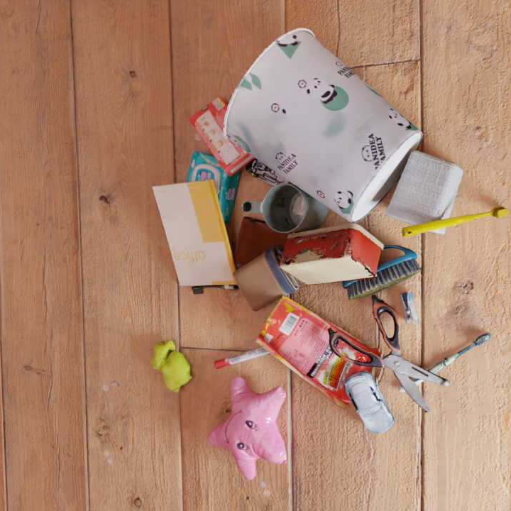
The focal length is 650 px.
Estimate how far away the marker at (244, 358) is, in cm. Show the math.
Edge pixels: (213, 366), (266, 350)
Actual size across the view: about 10.6 cm
Apparent size = sqrt((266 - 213)^2 + (366 - 350)^2) = 55 px
Distance from the camera = focal length * actual size / apparent size = 650 * 10.6 / 55 = 125.3 cm
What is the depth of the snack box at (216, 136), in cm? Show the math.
Edge pixels: (204, 107), (244, 167)
Actual size across the view: about 13.3 cm
Apparent size = sqrt((244 - 204)^2 + (167 - 107)^2) = 72 px
Distance from the camera = focal length * actual size / apparent size = 650 * 13.3 / 72 = 120.1 cm
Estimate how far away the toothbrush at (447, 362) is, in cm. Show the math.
Edge pixels: (399, 391), (490, 334)
Actual size across the view: about 18.3 cm
Apparent size = sqrt((490 - 399)^2 + (391 - 334)^2) = 107 px
Distance from the camera = focal length * actual size / apparent size = 650 * 18.3 / 107 = 111.2 cm
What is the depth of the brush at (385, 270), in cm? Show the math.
Edge pixels: (343, 288), (415, 252)
Actual size across the view: about 13.7 cm
Apparent size = sqrt((415 - 343)^2 + (288 - 252)^2) = 80 px
Distance from the camera = focal length * actual size / apparent size = 650 * 13.7 / 80 = 111.3 cm
